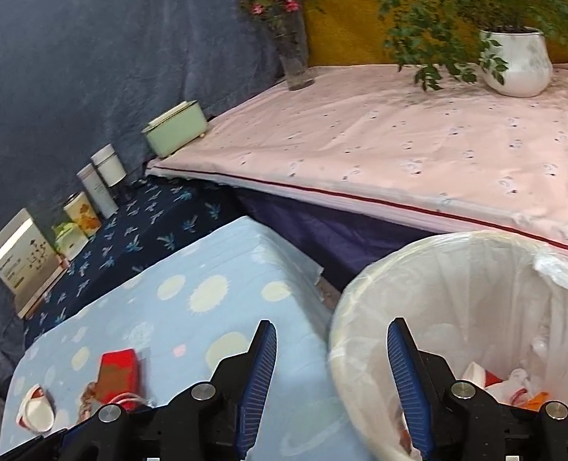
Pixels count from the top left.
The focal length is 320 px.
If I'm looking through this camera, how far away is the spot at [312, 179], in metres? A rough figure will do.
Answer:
I'd say 0.47 m.
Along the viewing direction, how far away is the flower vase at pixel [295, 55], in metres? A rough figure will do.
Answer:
1.04 m from the camera.
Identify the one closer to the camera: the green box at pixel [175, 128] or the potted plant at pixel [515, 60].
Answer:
Should be the potted plant.
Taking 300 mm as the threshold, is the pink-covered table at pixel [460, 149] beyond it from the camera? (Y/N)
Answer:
Y
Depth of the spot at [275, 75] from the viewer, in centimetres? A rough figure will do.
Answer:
I'd say 125 cm.
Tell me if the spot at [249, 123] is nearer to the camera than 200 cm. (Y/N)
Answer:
Y
